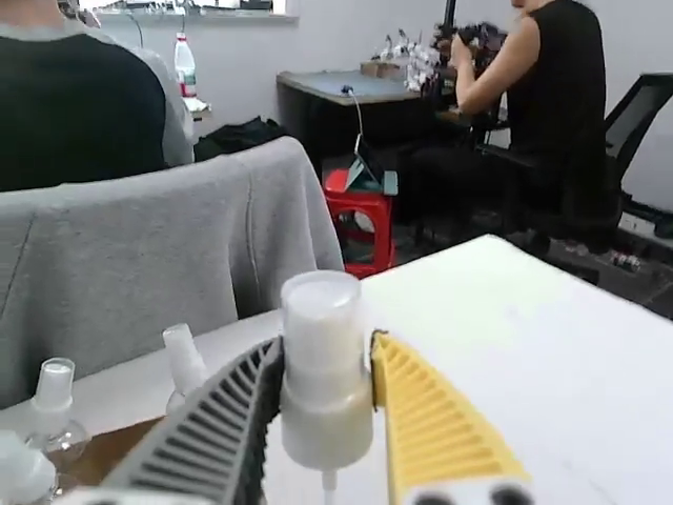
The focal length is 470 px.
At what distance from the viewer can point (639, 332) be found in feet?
2.029

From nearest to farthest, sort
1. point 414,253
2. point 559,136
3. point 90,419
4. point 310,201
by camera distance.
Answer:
point 90,419, point 310,201, point 559,136, point 414,253

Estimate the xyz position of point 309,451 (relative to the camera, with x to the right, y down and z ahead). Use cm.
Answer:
(-0.7, 5.0, 12.1)

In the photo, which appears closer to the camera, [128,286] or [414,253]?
[128,286]

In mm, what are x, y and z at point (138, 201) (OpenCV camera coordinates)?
(-207, -55, 494)

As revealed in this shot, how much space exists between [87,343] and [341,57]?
271.7cm

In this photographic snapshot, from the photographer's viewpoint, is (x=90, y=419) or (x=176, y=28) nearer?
(x=90, y=419)

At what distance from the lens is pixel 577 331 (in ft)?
2.044

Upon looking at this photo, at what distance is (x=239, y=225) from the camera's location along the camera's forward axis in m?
0.577

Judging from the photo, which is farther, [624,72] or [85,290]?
[624,72]

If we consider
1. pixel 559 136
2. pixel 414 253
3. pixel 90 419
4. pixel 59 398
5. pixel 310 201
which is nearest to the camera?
pixel 59 398

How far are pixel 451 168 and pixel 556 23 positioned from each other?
2.017ft

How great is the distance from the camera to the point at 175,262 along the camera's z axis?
547 millimetres

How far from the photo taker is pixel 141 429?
1.394 ft

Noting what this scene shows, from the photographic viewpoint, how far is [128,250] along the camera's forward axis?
51.3cm

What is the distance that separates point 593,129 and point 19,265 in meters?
1.505

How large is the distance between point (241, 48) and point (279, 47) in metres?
0.223

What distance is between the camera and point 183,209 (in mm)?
522

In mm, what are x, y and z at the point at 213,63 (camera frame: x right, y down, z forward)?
(-663, -1022, 2547)

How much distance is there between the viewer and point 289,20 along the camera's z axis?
2.659 meters

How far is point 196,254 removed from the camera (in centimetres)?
55.2

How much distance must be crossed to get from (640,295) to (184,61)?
6.771 ft

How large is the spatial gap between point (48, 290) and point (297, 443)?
1.532 ft
